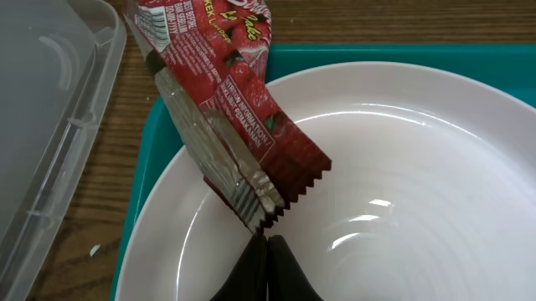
- sideways and up-down fingertip shift to the teal tray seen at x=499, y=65 (cm; use signs: + is right and down): [+10.6, -5.3]
- fingers to the teal tray forward along the gripper's axis (cm): 5.6
- remaining gripper advance to the white plate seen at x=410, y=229 (cm): 1.6
- the white plate left-right relation to gripper: right
